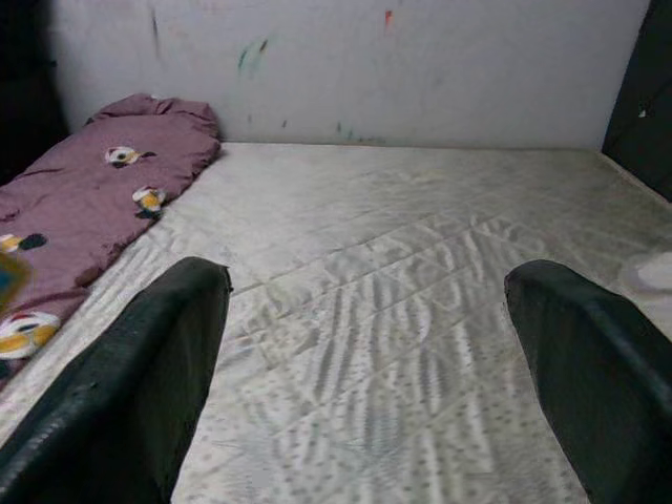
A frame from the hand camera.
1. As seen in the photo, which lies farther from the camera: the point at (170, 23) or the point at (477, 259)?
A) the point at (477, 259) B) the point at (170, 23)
B) the point at (170, 23)
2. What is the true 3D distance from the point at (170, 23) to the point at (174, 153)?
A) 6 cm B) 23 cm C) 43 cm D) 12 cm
C) 43 cm
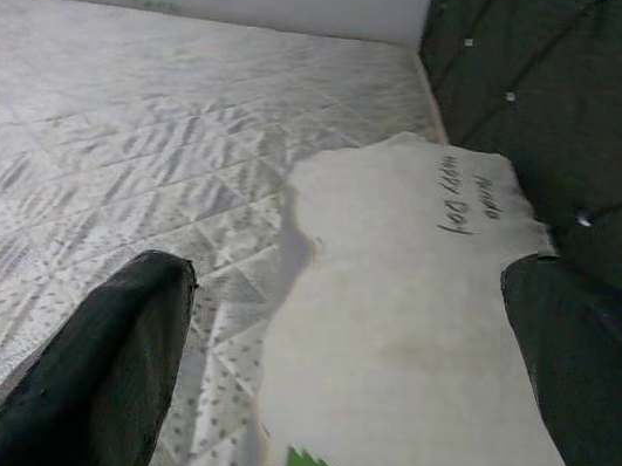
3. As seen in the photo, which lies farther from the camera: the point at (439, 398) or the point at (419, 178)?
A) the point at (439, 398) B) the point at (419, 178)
B) the point at (419, 178)
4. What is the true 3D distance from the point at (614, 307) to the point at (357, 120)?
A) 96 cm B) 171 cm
A) 96 cm
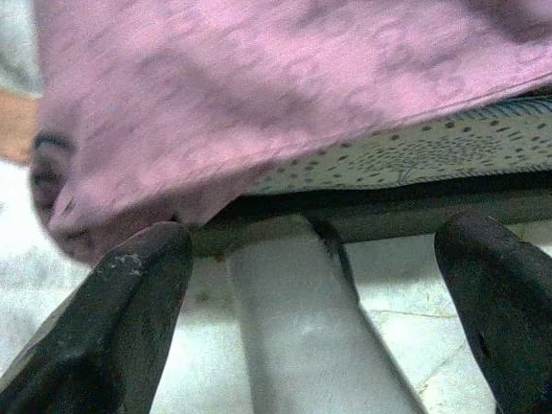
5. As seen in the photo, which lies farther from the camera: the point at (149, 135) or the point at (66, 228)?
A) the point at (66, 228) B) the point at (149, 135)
A) the point at (66, 228)
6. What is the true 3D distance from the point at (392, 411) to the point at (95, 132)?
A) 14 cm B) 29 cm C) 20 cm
A) 14 cm
